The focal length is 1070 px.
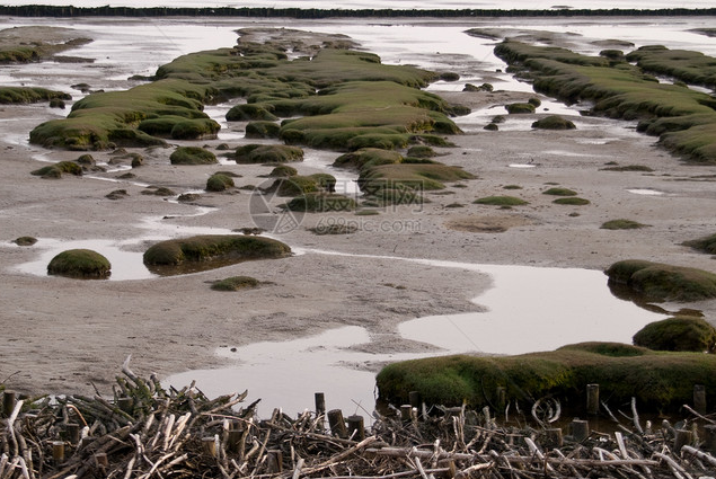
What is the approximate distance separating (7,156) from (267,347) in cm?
2724

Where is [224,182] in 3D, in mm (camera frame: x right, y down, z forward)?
(-4857, -2099, 38835)

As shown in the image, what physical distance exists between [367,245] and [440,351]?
359 inches

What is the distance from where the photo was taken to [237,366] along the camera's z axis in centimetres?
2101

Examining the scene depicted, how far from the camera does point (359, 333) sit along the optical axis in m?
23.3

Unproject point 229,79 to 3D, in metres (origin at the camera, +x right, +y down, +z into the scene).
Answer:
(-8.92, -11.10, 73.60)

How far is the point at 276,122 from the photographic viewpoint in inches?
2204

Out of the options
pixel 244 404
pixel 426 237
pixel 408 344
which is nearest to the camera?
pixel 244 404

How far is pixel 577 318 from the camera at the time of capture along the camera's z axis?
2513 centimetres

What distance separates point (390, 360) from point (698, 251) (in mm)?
12386

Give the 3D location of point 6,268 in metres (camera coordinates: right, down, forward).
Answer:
(-9.11, 0.76, 27.50)

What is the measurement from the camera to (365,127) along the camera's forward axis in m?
50.8

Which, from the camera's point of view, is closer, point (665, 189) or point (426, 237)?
point (426, 237)

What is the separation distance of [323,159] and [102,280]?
20.4 meters

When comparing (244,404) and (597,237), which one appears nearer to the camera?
(244,404)

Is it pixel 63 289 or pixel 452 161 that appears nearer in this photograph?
pixel 63 289

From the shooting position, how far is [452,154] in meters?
47.3

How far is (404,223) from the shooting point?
3363 centimetres

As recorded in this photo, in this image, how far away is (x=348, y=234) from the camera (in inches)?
1269

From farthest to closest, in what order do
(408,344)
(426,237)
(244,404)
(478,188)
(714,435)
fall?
(478,188) → (426,237) → (408,344) → (244,404) → (714,435)

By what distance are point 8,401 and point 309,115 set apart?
4488 centimetres

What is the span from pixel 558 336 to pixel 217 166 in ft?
75.4

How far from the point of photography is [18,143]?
160 ft
